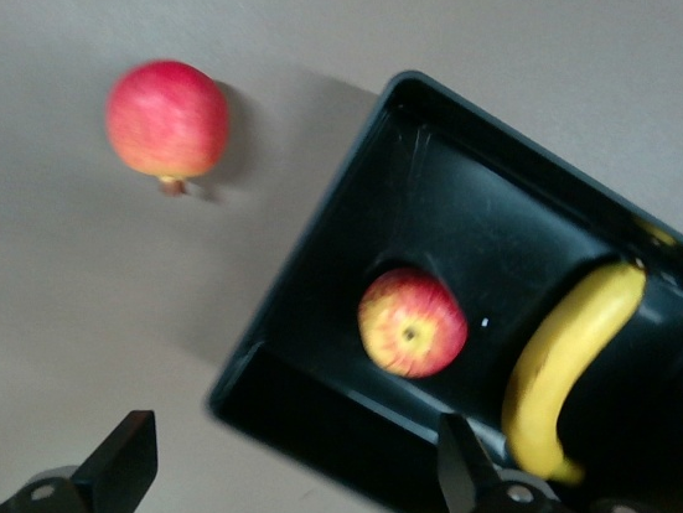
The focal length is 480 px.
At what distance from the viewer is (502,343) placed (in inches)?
15.29

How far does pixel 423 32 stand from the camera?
0.334 meters

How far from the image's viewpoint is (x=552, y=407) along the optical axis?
35.6 cm

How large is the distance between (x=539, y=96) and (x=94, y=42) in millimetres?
324

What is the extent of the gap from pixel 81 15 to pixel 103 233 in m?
0.162

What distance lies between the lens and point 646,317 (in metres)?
0.377

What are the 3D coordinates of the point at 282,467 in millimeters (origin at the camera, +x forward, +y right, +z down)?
(430, -54, 191)

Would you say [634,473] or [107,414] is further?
[107,414]

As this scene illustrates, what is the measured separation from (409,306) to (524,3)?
0.721 ft

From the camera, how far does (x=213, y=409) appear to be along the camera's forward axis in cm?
30.6

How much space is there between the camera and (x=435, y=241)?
0.370 meters

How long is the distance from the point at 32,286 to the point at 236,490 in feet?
0.834

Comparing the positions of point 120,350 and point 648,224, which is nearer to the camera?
point 648,224

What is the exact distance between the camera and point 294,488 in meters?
0.436

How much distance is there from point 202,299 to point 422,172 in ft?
0.662

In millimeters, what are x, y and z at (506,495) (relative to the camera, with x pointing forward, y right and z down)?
(106, 36, 52)

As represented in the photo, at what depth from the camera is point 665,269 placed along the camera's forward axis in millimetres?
362

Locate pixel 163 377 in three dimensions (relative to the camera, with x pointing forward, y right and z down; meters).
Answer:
(0.411, -0.155, 0.105)

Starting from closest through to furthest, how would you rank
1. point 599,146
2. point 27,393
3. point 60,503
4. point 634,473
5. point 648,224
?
1. point 60,503
2. point 648,224
3. point 599,146
4. point 634,473
5. point 27,393

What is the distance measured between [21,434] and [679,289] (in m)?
0.575

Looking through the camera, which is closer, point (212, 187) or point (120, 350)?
point (212, 187)

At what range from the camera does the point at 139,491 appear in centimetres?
13.7

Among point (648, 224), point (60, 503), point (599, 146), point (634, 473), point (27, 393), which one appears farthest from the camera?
point (27, 393)
